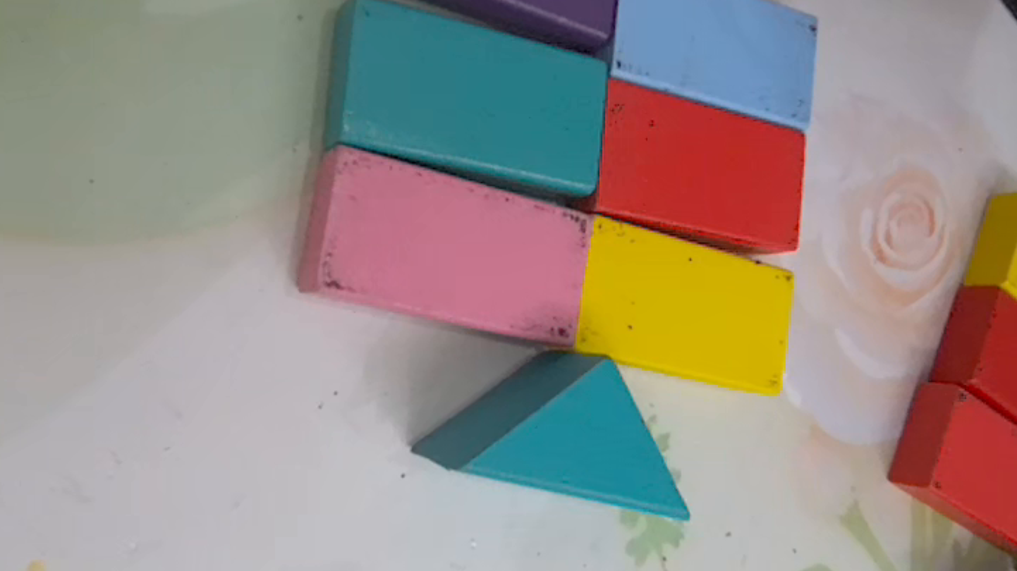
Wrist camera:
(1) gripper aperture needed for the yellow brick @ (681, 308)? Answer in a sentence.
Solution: The yellow brick @ (681, 308) is approximately 2.9 centimetres in width.
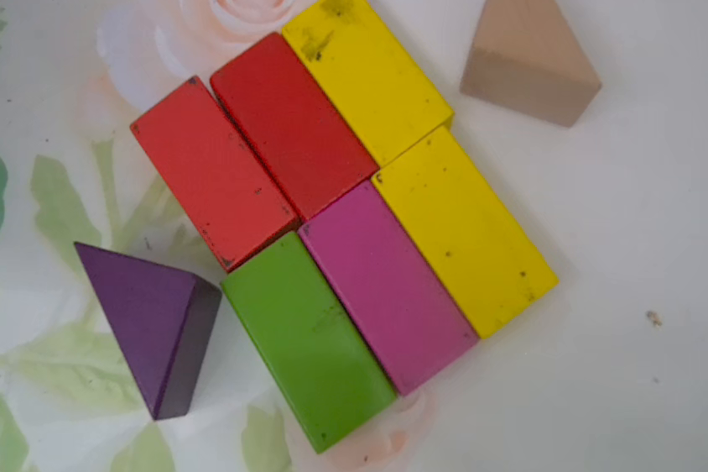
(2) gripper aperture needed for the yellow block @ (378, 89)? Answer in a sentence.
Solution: The yellow block @ (378, 89) is approximately 2.9 centimetres in width.
